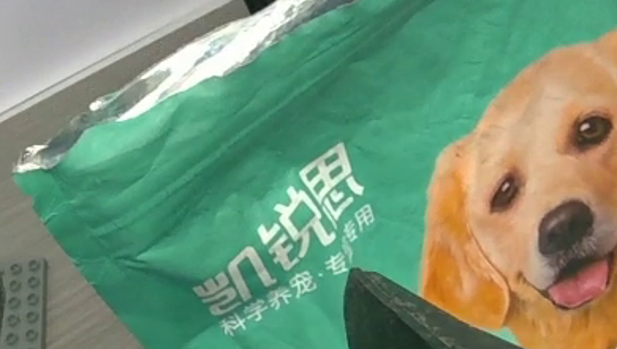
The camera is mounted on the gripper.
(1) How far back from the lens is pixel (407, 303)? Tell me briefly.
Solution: Maybe 12.1 cm.
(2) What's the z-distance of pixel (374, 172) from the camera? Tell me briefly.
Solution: I'd estimate 20.0 cm.
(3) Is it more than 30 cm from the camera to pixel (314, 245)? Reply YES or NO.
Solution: NO
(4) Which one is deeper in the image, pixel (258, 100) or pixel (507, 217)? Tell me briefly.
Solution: Pixel (507, 217) is further away.
